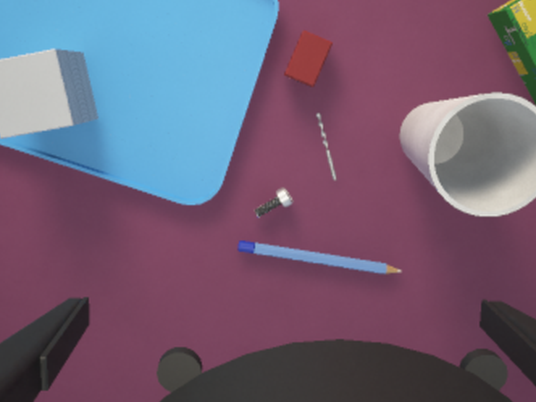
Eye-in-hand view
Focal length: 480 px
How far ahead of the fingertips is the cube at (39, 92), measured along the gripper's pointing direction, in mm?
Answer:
220
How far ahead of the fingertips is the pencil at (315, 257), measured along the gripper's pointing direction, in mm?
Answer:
260
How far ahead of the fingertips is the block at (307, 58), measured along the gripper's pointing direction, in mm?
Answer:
249
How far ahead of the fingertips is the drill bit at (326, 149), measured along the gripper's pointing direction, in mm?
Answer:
266
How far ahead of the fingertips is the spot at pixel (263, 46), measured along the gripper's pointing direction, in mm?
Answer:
260
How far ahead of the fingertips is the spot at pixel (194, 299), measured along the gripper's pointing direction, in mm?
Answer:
273
